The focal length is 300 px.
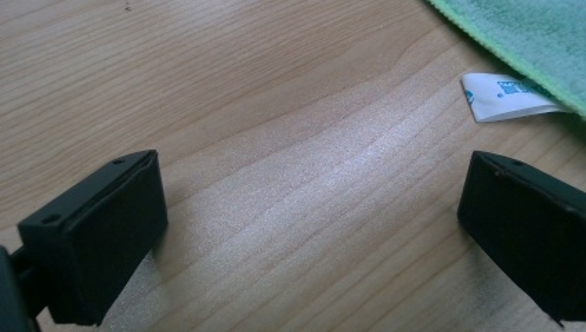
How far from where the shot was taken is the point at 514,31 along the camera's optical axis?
0.419 feet

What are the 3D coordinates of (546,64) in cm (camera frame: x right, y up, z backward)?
(10.4, 4.1, -12.1)

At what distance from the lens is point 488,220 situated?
0.08 meters

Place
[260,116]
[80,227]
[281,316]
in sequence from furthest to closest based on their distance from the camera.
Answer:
[260,116], [281,316], [80,227]

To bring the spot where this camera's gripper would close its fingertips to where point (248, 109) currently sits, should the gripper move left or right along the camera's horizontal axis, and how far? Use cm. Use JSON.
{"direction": "left", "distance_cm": 2.7}

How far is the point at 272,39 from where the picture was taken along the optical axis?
124mm

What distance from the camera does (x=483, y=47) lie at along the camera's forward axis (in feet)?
0.41

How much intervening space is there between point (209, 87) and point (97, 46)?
0.05m

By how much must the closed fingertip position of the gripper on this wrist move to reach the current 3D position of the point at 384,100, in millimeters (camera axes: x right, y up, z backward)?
(25, 31, -1)

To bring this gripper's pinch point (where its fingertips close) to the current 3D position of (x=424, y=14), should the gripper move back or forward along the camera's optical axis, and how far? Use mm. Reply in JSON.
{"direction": "forward", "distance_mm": 18}

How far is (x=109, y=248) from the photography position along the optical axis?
6.3 centimetres

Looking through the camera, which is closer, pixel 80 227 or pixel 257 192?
pixel 80 227

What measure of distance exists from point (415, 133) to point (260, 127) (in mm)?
56

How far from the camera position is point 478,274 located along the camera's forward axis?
9.0cm

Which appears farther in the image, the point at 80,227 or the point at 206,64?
the point at 206,64

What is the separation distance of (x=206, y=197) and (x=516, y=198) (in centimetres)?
8.5

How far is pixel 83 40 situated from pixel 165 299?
10.9cm

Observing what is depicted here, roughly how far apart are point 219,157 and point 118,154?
0.115 feet

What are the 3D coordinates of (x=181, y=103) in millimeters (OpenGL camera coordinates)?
(-41, 23, -112)

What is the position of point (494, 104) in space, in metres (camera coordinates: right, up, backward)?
(0.077, 0.023, -0.112)

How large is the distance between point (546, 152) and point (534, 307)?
0.176 ft

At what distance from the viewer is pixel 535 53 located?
4.85 inches

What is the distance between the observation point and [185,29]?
0.413 ft

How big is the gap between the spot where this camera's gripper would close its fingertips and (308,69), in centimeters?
4.5

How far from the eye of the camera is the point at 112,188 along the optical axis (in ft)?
0.21

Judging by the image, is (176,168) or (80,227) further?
(176,168)

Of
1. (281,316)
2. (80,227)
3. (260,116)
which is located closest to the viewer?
(80,227)
